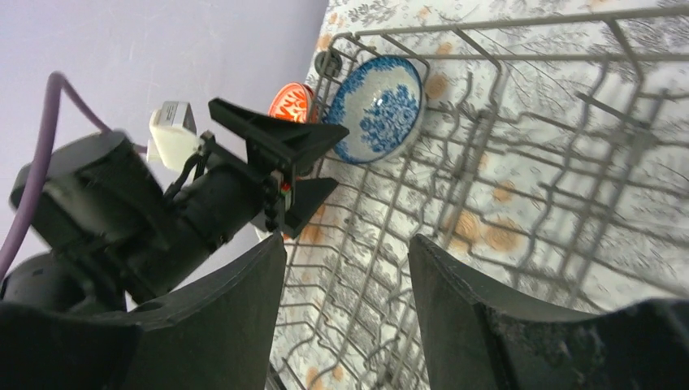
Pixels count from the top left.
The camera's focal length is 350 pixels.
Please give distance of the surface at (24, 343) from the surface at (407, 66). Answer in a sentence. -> It's about 14.2 inches.
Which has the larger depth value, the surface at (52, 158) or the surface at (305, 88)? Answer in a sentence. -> The surface at (305, 88) is deeper.
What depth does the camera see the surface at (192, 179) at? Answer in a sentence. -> It's roughly 12.4 inches from the lens.
